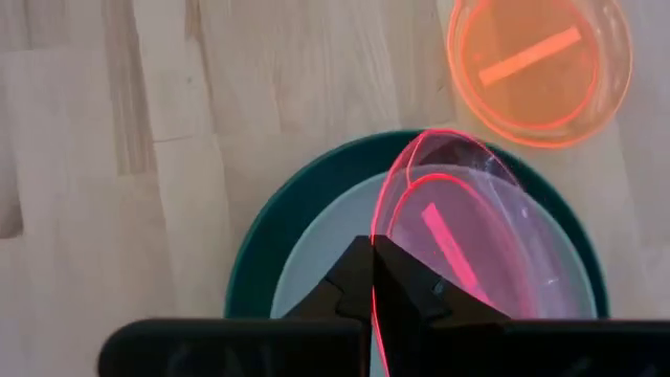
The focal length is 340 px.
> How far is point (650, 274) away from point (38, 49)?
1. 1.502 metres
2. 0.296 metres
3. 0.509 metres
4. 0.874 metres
3
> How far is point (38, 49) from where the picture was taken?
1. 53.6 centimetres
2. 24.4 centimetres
2
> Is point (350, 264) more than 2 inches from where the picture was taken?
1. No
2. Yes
2
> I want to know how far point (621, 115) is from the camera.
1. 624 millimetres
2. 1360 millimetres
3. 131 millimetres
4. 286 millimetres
4
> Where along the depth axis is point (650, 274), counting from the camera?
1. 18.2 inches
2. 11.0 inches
2
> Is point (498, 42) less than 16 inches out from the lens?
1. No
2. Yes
2
